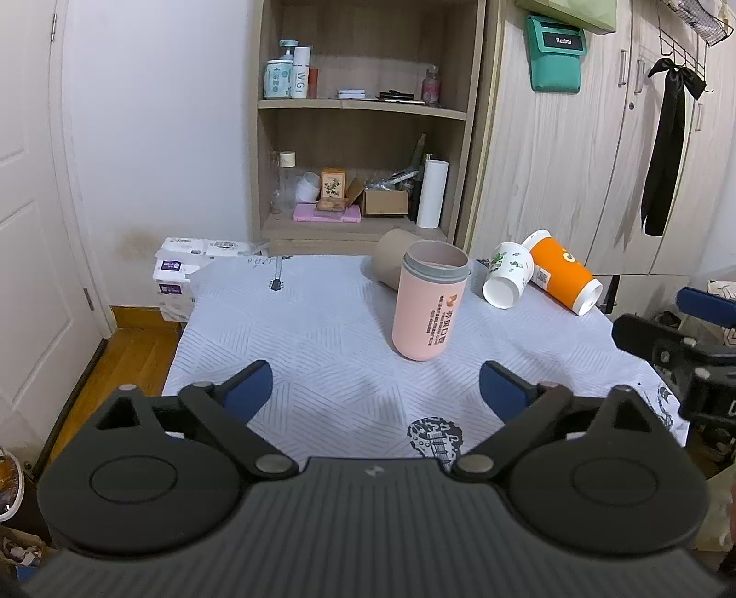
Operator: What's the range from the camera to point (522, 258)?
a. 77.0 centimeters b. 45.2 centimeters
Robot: b
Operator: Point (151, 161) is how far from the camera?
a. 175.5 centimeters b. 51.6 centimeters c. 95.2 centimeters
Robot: c
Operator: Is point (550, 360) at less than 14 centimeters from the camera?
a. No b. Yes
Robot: a
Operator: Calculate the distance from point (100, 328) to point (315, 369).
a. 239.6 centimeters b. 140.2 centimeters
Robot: b
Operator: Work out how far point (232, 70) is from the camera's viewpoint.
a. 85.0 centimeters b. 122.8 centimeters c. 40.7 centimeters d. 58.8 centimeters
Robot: a
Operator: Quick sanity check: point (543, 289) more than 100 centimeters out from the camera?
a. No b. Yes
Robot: a
